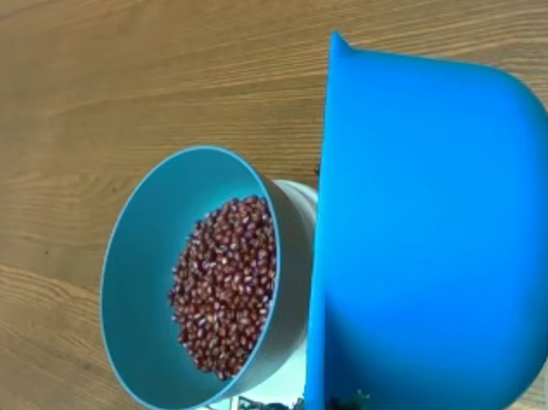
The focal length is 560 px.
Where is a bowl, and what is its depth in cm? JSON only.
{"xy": [204, 177], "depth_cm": 39.6}
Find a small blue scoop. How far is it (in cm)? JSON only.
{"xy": [441, 248], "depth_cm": 9.3}
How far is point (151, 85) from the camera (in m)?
0.60
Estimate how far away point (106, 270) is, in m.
0.40
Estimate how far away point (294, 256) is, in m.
0.32
